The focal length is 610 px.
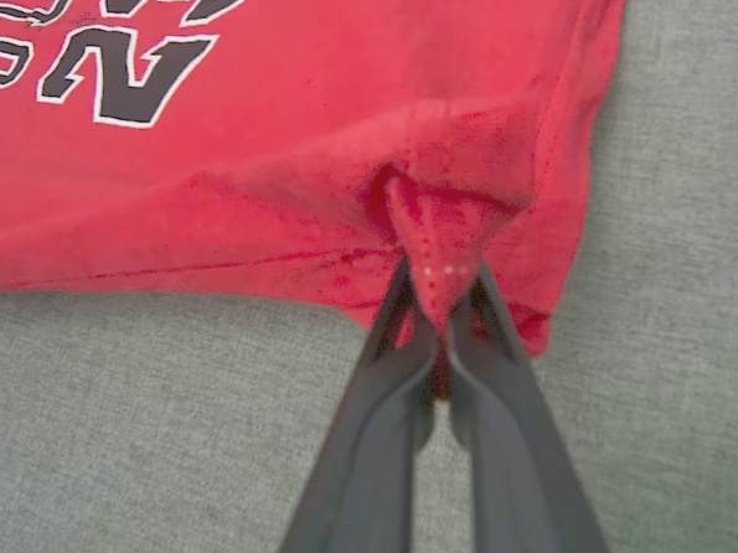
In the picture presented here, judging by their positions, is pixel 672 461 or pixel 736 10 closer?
pixel 672 461

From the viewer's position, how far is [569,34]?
18.0cm

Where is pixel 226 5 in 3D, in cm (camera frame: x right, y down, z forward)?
(-5.6, -10.6, 23.6)

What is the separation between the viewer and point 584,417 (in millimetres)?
152

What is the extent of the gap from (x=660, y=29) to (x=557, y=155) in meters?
0.06

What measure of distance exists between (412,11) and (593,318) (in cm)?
12.0

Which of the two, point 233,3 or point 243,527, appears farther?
point 233,3

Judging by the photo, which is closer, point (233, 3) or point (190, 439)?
point (190, 439)

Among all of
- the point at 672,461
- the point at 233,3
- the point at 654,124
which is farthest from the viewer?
the point at 233,3

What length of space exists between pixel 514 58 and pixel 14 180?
0.599ft

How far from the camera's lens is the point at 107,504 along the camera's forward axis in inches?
7.54

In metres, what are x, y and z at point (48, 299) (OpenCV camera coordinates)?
(-0.110, 0.007, 0.221)

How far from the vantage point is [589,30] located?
0.18 metres

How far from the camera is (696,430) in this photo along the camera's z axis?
0.14 metres

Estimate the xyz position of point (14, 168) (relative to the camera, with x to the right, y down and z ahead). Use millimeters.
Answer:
(-130, -40, 233)

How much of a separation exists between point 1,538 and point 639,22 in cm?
26.1

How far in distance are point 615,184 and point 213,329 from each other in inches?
5.07

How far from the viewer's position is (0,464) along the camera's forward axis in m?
0.21

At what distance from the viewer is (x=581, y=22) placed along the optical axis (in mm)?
181

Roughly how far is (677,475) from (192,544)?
131 millimetres

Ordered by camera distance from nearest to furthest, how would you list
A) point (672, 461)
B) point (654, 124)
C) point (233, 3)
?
point (672, 461)
point (654, 124)
point (233, 3)

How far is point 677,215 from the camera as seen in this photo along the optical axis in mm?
160

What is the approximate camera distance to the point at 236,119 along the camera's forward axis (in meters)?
0.21
